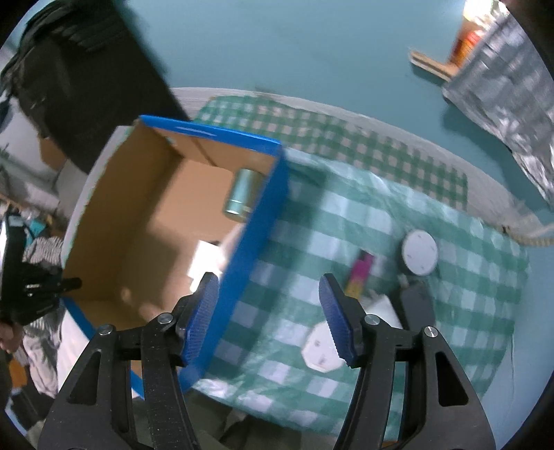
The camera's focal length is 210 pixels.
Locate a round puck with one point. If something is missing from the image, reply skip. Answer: column 419, row 252
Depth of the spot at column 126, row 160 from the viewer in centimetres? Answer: approximately 25.5 centimeters
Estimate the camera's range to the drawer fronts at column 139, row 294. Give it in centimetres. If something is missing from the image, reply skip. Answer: skip
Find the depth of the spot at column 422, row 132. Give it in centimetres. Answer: approximately 54.9 centimeters
